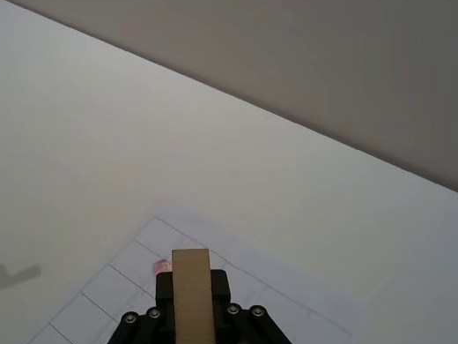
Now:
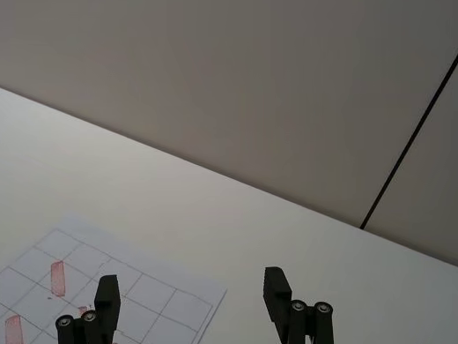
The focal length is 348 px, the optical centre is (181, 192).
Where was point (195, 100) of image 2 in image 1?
[329, 48]
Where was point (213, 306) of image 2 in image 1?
[352, 333]
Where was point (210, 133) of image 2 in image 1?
[343, 93]
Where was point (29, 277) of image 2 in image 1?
[131, 278]
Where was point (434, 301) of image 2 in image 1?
out of view
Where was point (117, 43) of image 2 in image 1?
out of view
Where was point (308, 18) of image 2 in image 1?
out of view
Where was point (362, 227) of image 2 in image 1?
out of view
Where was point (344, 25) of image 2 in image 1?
out of view
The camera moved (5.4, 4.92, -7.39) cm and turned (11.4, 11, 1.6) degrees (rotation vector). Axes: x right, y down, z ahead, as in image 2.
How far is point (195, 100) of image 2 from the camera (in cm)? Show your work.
In image 1: (329, 48)
Lens distortion: small
Without the rotation = (329, 48) rotated by (-11.4, -11, -1.6) degrees = (246, 127)
Disparity in x = 246 - 195 = 51 px
Pixels from centre = 246 - 181 = 65 px
Depth = (focal length × move right - pixels from centre × move ahead) / disparity = (348 × 5.4 - 65 × (-7.39)) / 51 = (1879.2 - (-480.35)) / 51 = 2359.55 / 51 = 46.3 cm
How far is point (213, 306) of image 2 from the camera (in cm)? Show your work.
In image 1: (352, 333)
Lens distortion: small
Without the rotation = (352, 333) rotated by (-11.4, -11, -1.6) degrees = (293, 403)
Disparity in y = 403 - 306 = 97 px
Pixels from centre = 403 - 192 = 211 px
Depth = (focal length × move down - pixels from centre × move ahead) / disparity = (348 × 4.92 - 211 × (-7.39)) / 97 = (1712.16 - (-1559.29)) / 97 = 3271.45 / 97 = 33.7 cm
